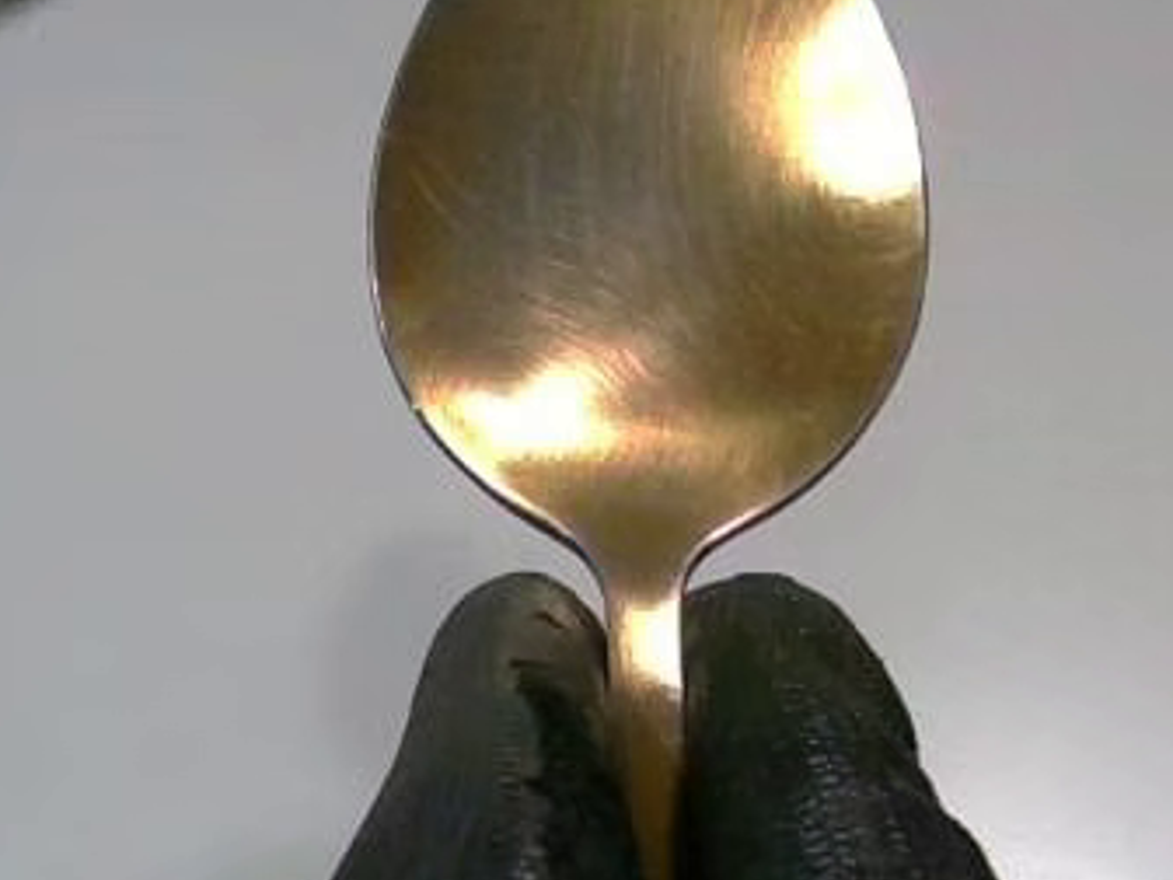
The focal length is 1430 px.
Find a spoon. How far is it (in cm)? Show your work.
Location: (647, 179)
Opposite edges: (375, 273), (843, 448)
Span in the image = √((843 - 375)² + (448 - 273)²) = 500 px
Actual span ≈ 4.0 cm
Distance = focal length · actual span / span in the image = 1430 · 4.0 / 500 = 11.4 cm
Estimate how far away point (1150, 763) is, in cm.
25.0
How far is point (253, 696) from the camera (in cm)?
28.9
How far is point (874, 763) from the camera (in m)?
0.073
